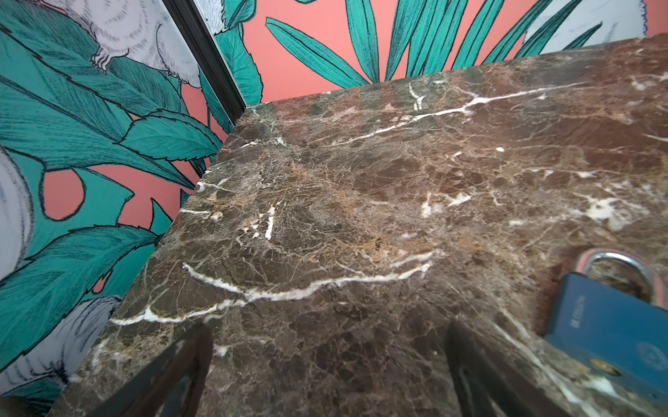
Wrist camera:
Figure out whether the blue padlock located at x=606, y=327 lies left or right of the hand. Right.
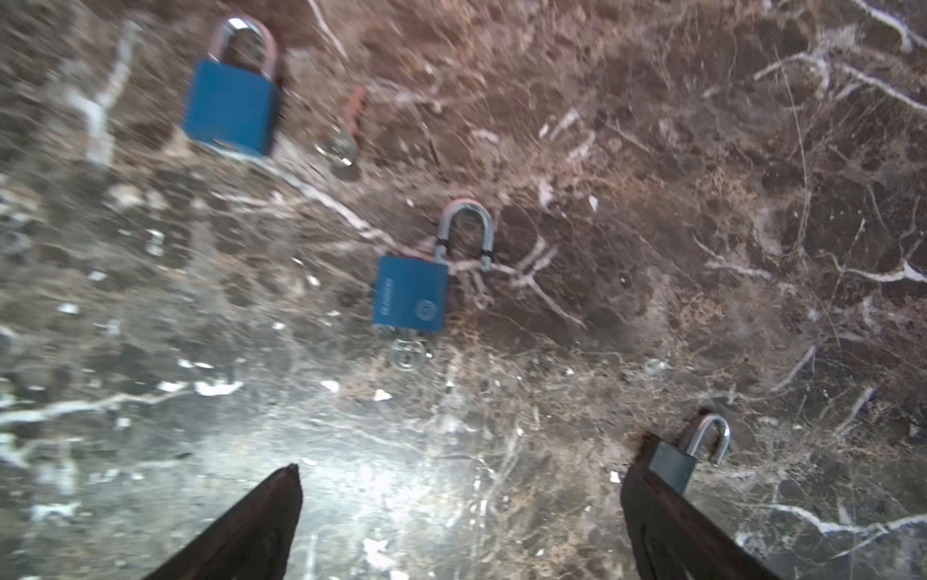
Figure out whether the padlock located at x=233, y=95 lies left or right of the hand. Left.
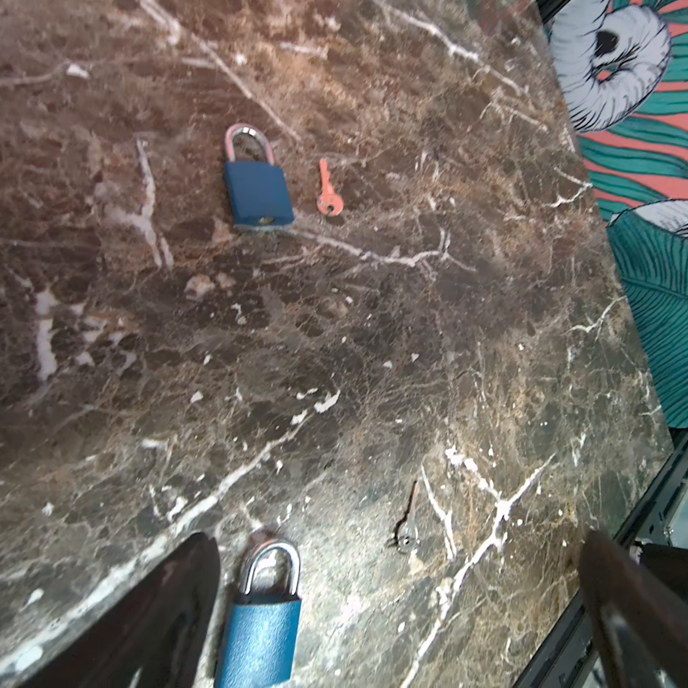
Figure out whether the blue padlock located at x=254, y=180 lies left or right of the hand. Left.
